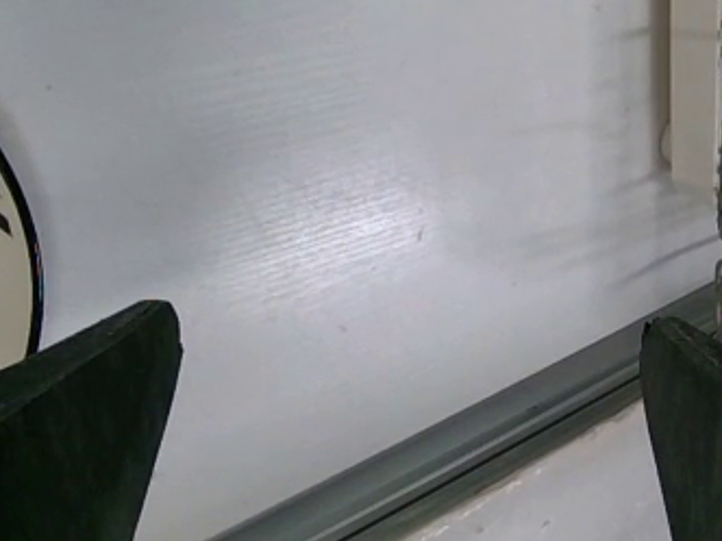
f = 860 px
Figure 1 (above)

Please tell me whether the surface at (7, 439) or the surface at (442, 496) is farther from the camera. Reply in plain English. I think the surface at (442, 496).
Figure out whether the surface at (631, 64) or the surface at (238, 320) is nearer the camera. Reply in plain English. Closer: the surface at (238, 320)
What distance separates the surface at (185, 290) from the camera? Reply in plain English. The camera is 358mm from the surface at (185, 290).
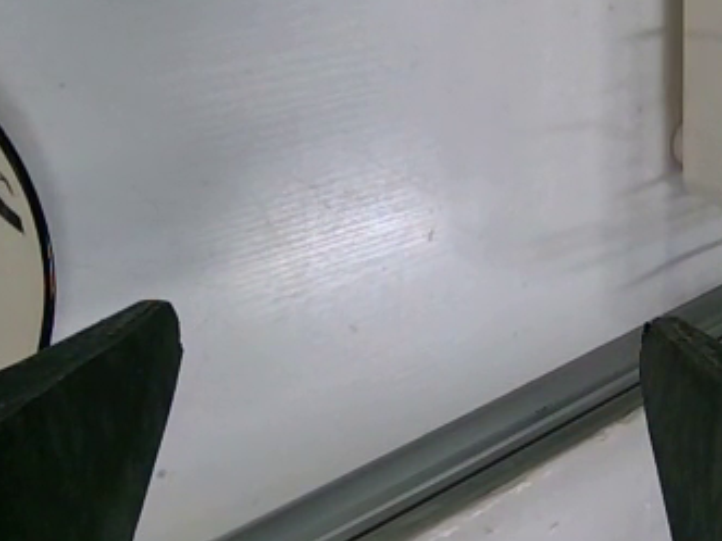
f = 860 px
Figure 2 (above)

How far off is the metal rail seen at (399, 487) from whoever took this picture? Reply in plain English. The depth is 453mm.
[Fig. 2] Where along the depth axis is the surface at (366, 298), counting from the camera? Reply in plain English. 402mm from the camera.
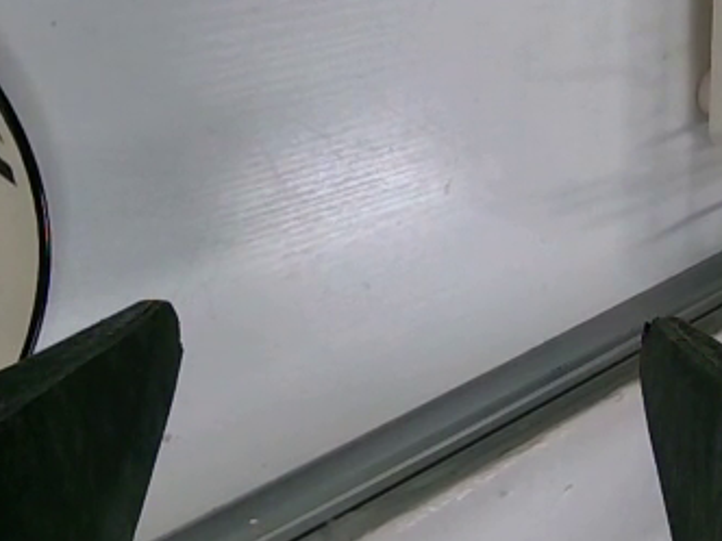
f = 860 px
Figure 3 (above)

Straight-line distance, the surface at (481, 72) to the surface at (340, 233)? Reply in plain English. Around 95mm.
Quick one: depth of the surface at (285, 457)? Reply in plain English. Roughly 393mm from the viewpoint.
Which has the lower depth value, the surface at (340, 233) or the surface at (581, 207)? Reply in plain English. The nearer one is the surface at (340, 233).
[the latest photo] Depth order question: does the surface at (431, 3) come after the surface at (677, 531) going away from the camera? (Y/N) Y
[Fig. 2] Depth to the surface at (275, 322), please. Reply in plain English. Roughly 382mm.
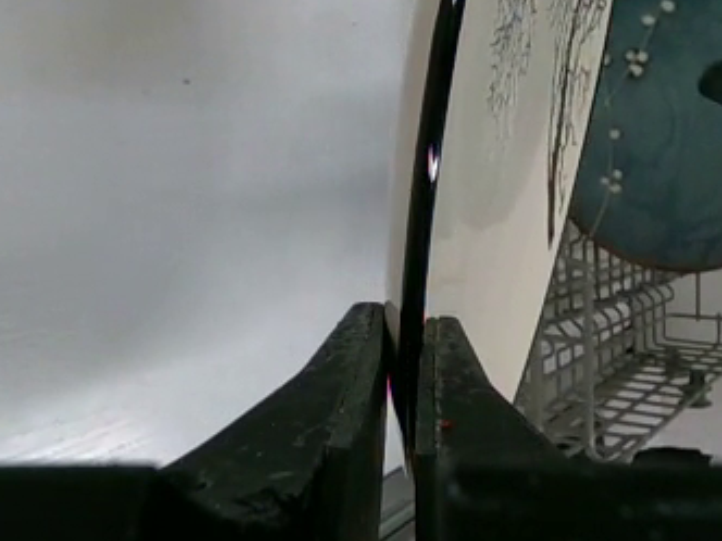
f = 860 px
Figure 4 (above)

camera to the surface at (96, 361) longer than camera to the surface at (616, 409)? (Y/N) N
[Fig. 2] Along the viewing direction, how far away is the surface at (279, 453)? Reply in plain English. Roughly 406mm from the viewpoint.
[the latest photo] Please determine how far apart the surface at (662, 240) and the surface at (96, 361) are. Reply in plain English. 431mm or so.
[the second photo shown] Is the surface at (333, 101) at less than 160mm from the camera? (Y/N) N
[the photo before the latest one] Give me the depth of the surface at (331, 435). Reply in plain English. That's 403mm.
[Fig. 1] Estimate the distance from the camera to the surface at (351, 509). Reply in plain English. It's about 445mm away.
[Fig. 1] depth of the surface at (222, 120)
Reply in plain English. It's roughly 343mm from the lens.
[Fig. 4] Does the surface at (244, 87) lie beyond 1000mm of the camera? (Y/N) N
